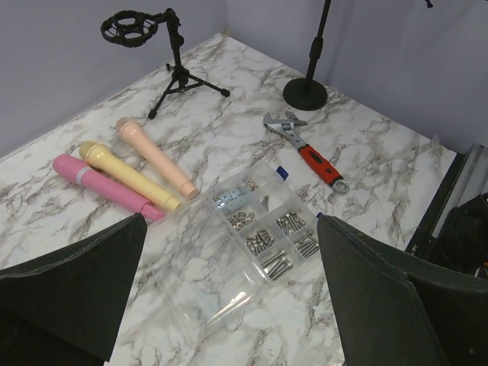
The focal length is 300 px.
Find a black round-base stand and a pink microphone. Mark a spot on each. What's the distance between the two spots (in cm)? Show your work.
Black round-base stand: pixel (302, 99), depth ≈ 71.8 cm
Pink microphone: pixel (73, 169), depth ≈ 54.1 cm
Gap in the image plane ≈ 48.5 cm
Depth gap = 71.8 - 54.1 = 17.7 cm
Straight-line distance = sqrt(gap in the image plane^2 + depth gap^2) = sqrt(48.5^2 + 17.7^2) = 51.6 cm
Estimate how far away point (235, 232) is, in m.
0.52
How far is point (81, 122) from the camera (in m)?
0.66
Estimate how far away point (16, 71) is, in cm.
53.8
